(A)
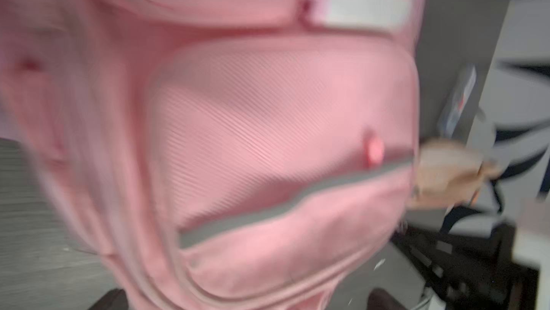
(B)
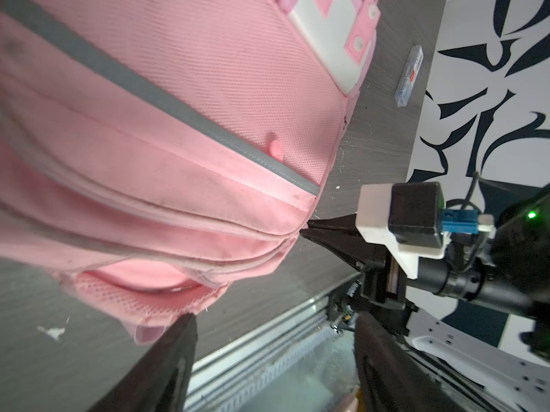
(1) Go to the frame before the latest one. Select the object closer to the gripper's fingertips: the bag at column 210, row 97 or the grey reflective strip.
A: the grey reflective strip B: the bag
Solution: A
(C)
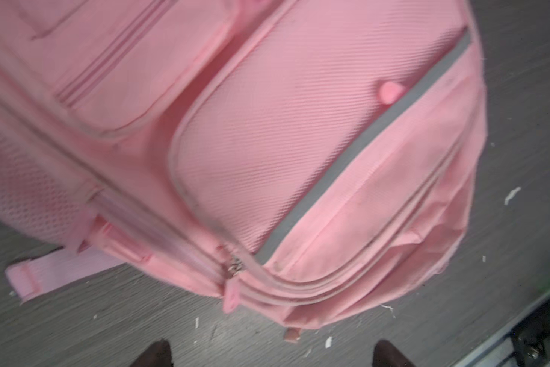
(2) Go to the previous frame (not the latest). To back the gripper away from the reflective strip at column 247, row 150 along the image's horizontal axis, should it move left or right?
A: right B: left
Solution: A
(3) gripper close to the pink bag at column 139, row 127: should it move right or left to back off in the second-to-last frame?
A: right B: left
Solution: A
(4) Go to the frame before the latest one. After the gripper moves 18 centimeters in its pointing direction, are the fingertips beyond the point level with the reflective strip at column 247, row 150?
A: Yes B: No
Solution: A
